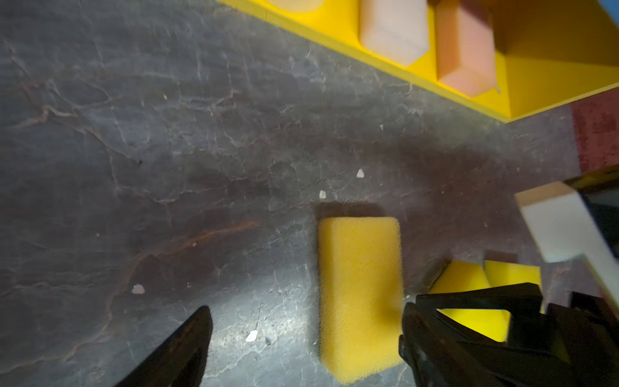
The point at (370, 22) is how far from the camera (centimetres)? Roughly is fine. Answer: 20 centimetres
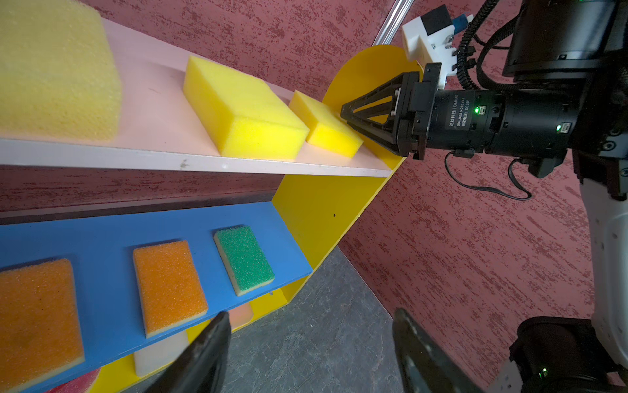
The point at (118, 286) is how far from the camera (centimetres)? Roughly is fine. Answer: 29 centimetres
